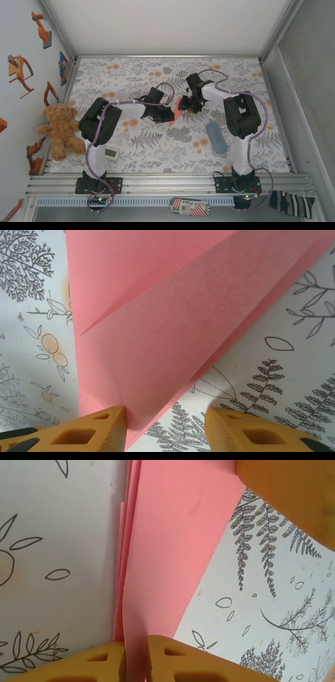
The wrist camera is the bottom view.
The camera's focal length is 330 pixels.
- sensor-to-layered paper at 181,491 distance: 9.3 centimeters.
- shift to point the jaws at the layered paper at 181,491: Right 1.3 centimeters and up 4.2 centimeters.
